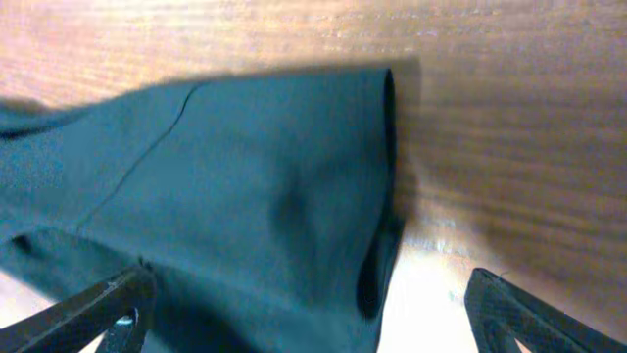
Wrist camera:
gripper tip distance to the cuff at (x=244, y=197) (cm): 7
